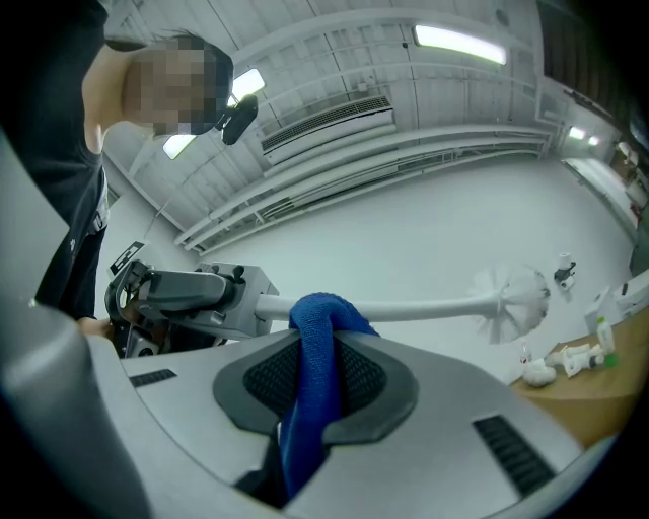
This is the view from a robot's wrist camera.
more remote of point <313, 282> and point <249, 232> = Point <249, 232>
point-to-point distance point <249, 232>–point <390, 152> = 6 feet
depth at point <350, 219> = 5 feet
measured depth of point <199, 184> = 5 feet
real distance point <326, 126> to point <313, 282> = 4 feet
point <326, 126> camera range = 4 feet
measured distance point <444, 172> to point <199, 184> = 10 feet
